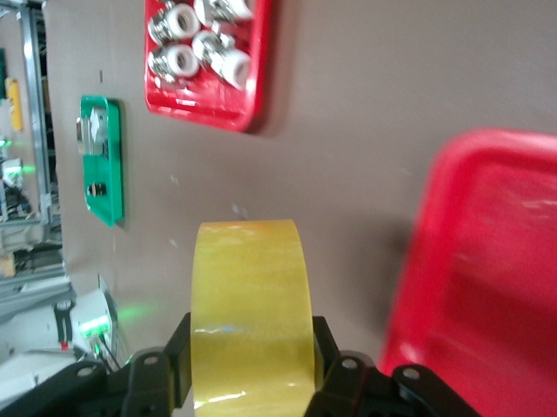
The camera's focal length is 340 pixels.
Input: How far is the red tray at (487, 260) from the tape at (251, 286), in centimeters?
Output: Roughly 20.0 cm
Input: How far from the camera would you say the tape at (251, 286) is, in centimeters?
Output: Roughly 15.2 cm
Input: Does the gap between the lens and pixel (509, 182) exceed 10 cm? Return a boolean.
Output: True
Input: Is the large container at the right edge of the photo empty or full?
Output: Empty
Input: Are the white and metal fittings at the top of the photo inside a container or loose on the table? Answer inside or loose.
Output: Inside
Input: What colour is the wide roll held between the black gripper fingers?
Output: Yellow
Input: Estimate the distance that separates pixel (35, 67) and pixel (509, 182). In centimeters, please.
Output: Roughly 234.2 cm
